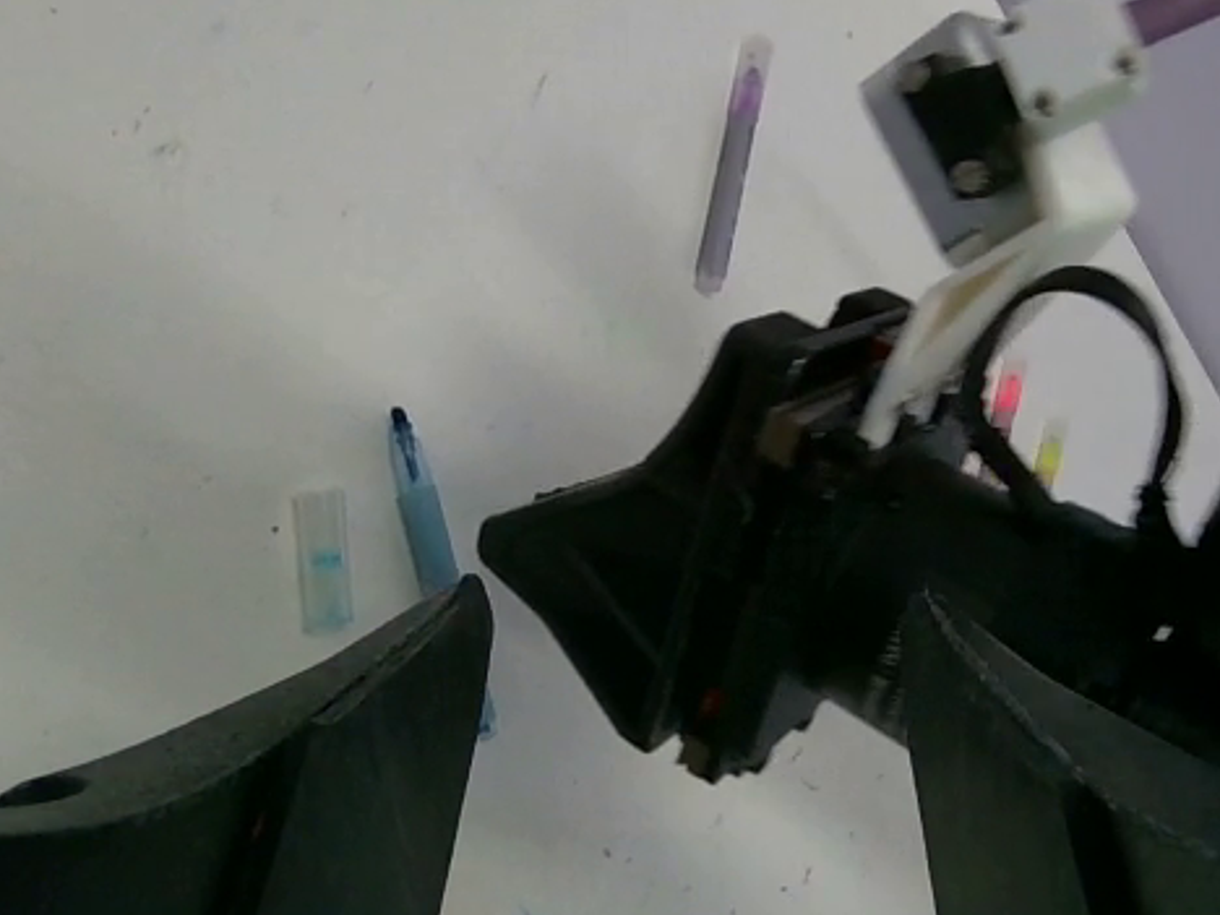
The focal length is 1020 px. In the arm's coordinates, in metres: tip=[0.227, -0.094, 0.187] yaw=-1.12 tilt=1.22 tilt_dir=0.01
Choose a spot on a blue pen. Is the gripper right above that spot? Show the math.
Blue pen: pixel (418, 499)
Where the gripper would land: (200, 613)
Gap right in the picture ≈ 0.059 m
Gap up in the picture ≈ 0.036 m
Picture right, in the arm's axes = (cos(yaw), sin(yaw)) = (cos(-1.12), sin(-1.12)) = (0.436, -0.900)
Picture up, in the arm's axes = (-sin(yaw), cos(yaw)) = (0.900, 0.436)
Move = gap right × picture right + gap up × picture up = 0.059 × (0.436, -0.900) + 0.036 × (0.900, 0.436) = (0.058, -0.037) m
Target = tip + move = (0.227, -0.094) + (0.058, -0.037) = (0.285, -0.131) m
Length of the move = √(0.058² + (-0.037)²) = 0.069 m
Lined up (within 0.02 m)? 0.069 ≥ 0.02, so no
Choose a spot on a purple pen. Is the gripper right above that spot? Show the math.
Purple pen: pixel (754, 53)
Where the gripper would land: (200, 613)
Gap right in the picture ≈ 0.209 m
Gap up in the picture ≈ 0.249 m
Picture right, in the arm's axes = (cos(yaw), sin(yaw)) = (cos(-1.12), sin(-1.12)) = (0.436, -0.900)
Picture up, in the arm's axes = (-sin(yaw), cos(yaw)) = (0.900, 0.436)
Move = gap right × picture right + gap up × picture up = 0.209 × (0.436, -0.900) + 0.249 × (0.900, 0.436) = (0.315, -0.080) m
Target = tip + move = (0.227, -0.094) + (0.315, -0.080) = (0.542, -0.174) m
Length of the move = √(0.315² + (-0.080)²) = 0.325 m
Lined up (within 0.02 m)? 0.325 ≥ 0.02, so no
